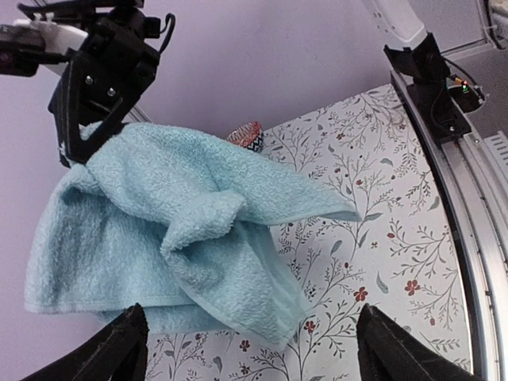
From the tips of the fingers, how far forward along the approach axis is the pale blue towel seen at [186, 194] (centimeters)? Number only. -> 7.7
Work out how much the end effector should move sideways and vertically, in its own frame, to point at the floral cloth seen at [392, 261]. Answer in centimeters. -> right by 17.1, down by 12.2
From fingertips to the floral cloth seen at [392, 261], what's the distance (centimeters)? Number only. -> 26.6
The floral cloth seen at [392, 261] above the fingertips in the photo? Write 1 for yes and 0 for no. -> 1
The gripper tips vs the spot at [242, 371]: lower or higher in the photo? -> higher
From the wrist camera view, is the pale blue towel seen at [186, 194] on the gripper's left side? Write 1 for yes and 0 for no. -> 1
